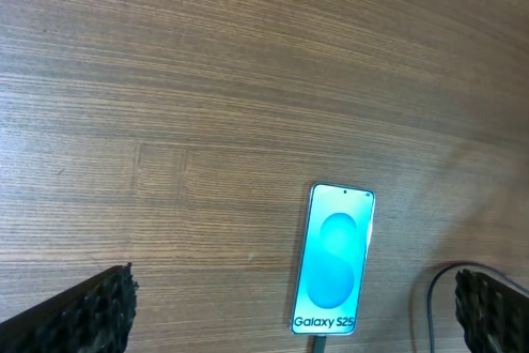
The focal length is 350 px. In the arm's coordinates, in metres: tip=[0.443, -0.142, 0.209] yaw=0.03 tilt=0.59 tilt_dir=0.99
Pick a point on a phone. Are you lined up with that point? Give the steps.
Phone: pixel (341, 204)
Spot straight below the gripper: (209, 205)
Gap right in the image ≈ 0.125 m
Gap up in the image ≈ -0.002 m
Image right, in the arm's axes = (cos(yaw), sin(yaw)) = (cos(0.03), sin(0.03)) = (1.000, 0.030)
Image up, in the arm's axes = (-sin(yaw), cos(yaw)) = (-0.030, 1.000)
Move = gap right × image right + gap up × image up = 0.125 × (1.000, 0.030) + (-0.002) × (-0.030, 1.000) = (0.125, 0.002) m
New position = tip + move = (0.443, -0.142) + (0.125, 0.002) = (0.568, -0.140) m
Length of the move = √(0.125² + 0.002²) = 0.125 m
Lined up (within 0.02 m)? 0.125 ≥ 0.02, so no
